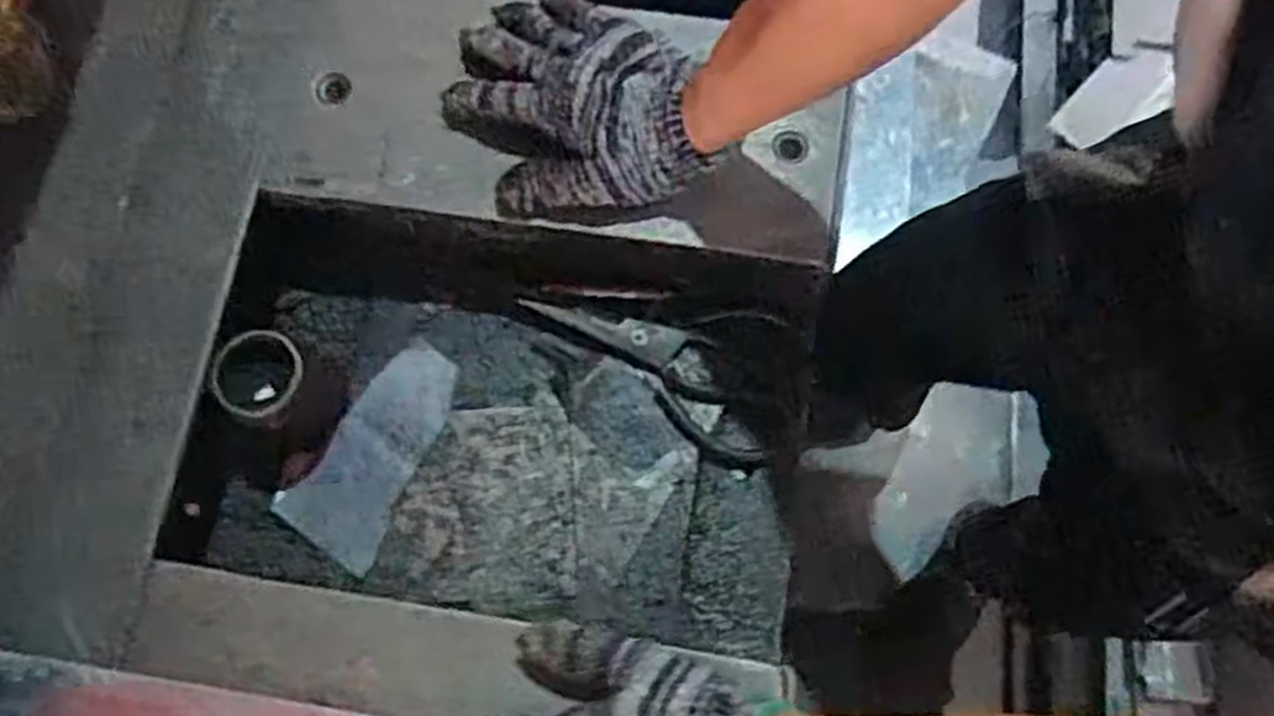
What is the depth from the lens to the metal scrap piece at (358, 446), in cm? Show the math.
Edge pixels: (456, 367), (310, 544)
True span parallel to the image plane ≈ 15.6 cm
Apparent span = √((456 - 310)² + (544 - 367)²) = 229 px
Focal length ≈ 940 px
Depth = focal length · true span / apparent span = 940 · 15.6 / 229 = 64.0 cm
